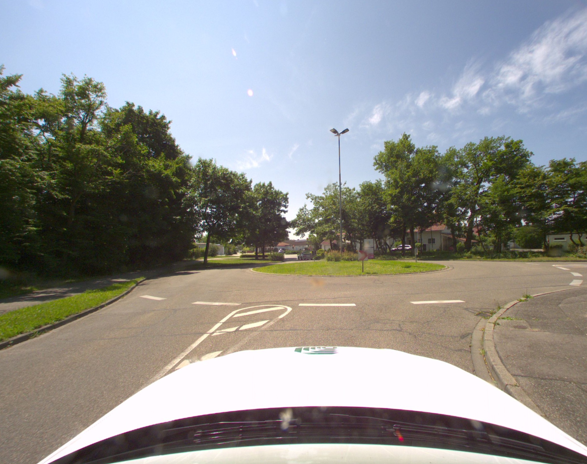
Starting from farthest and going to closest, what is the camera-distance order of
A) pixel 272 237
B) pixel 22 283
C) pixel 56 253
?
pixel 272 237 → pixel 56 253 → pixel 22 283

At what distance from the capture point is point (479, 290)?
26.3ft

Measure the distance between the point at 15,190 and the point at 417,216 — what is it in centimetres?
3326

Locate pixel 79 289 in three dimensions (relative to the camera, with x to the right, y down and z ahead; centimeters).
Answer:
(-878, 239, 1138)

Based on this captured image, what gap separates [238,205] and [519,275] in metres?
20.9

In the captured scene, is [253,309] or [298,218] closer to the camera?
[253,309]

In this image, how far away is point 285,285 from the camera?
1032 centimetres

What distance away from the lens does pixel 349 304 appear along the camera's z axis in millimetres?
6632

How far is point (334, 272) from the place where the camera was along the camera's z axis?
13.6m

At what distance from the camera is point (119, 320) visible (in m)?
6.31

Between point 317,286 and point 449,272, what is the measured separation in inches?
304

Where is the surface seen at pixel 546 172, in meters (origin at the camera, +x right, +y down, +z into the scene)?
(22.95, -5.35, 22.41)

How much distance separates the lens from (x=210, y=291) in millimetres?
9907

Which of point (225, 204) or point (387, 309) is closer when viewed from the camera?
point (387, 309)

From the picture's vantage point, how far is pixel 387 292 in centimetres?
811

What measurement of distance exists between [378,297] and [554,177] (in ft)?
96.1

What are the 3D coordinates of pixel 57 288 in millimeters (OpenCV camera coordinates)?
(-10068, 2412, 11893)

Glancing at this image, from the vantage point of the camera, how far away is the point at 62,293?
10.5 meters

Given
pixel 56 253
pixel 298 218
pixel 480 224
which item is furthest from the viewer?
pixel 298 218

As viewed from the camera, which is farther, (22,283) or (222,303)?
(22,283)

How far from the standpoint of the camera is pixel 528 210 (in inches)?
1063

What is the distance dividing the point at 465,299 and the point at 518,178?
2581 cm

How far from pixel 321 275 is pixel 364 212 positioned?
26.4m
